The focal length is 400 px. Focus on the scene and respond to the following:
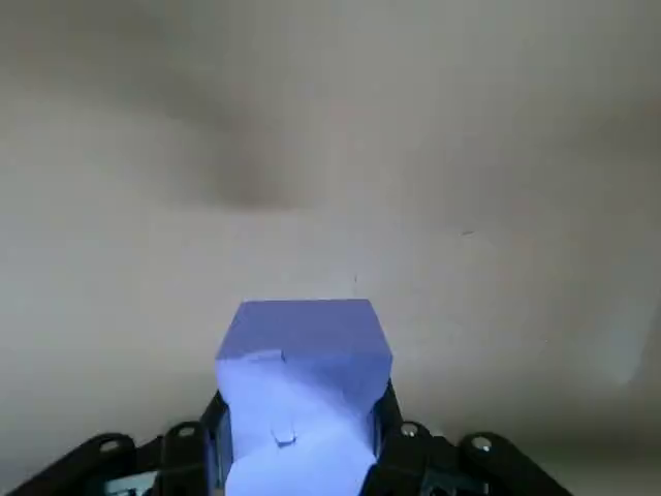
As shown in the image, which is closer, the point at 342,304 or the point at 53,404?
the point at 342,304

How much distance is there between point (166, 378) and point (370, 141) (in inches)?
9.98

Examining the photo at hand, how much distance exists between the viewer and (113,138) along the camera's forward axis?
0.279 meters

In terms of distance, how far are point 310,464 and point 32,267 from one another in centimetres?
27.0

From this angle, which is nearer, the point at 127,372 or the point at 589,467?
the point at 127,372

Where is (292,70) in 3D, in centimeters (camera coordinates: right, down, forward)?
(-2.8, -13.0, 28.8)

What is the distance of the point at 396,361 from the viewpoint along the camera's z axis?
361 millimetres

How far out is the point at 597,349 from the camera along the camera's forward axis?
397mm

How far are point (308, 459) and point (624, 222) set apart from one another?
37.6cm

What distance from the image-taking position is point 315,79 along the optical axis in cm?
29.2

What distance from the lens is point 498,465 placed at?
0.091 meters

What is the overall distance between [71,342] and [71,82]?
192 mm

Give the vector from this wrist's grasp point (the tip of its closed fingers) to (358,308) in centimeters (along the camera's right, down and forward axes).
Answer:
(2.0, -3.0, 0.9)

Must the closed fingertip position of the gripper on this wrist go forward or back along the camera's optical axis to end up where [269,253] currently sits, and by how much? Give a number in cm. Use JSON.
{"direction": "forward", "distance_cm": 16.1}

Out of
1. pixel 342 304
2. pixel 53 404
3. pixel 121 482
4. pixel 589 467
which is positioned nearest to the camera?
pixel 121 482

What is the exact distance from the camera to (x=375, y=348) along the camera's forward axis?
134 millimetres

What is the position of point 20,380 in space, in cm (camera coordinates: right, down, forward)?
(-24.3, 10.2, 30.9)

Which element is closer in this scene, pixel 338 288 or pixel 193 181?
pixel 193 181

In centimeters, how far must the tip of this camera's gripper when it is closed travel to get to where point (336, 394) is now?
2.8

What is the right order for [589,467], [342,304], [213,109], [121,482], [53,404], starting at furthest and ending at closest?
[589,467] → [53,404] → [213,109] → [342,304] → [121,482]

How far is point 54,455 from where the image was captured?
0.329 meters

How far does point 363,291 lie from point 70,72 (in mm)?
264

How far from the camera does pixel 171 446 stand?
4.01 inches

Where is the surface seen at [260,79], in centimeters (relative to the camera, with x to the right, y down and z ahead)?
(-5.1, -12.3, 28.6)

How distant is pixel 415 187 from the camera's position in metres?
0.325

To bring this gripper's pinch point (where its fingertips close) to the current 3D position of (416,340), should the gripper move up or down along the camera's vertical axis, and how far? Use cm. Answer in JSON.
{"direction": "down", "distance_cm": 2.7}

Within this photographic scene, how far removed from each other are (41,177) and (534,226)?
390 mm
